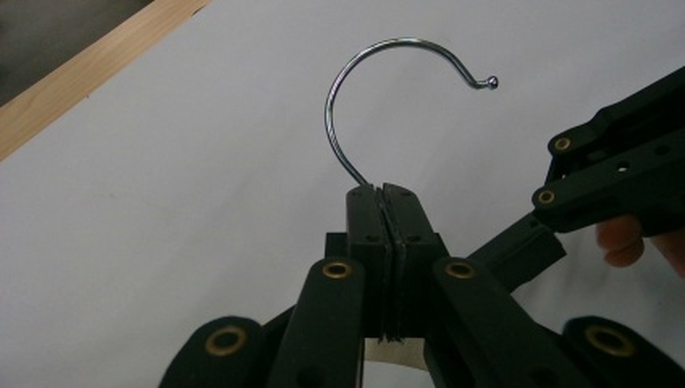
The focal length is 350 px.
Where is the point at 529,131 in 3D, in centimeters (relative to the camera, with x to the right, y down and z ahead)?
(11.8, -3.9, 22.1)

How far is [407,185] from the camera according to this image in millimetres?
209

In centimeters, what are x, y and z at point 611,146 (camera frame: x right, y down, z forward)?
(9.5, -1.7, 12.3)

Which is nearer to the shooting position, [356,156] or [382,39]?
[356,156]

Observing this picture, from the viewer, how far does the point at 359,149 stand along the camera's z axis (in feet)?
0.740

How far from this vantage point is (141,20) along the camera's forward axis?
361 mm

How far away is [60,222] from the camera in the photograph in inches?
8.53

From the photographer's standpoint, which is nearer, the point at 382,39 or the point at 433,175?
the point at 433,175

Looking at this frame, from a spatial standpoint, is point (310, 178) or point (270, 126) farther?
point (270, 126)

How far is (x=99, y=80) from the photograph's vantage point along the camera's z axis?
31.8 cm

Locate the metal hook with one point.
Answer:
(340, 81)

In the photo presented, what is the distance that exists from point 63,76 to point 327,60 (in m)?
0.255

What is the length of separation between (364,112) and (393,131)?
0.086 feet

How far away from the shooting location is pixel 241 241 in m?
0.199

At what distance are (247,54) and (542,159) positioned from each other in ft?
0.756

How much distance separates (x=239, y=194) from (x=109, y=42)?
0.864 feet

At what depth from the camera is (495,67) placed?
25.3 cm

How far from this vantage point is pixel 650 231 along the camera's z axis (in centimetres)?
13.4
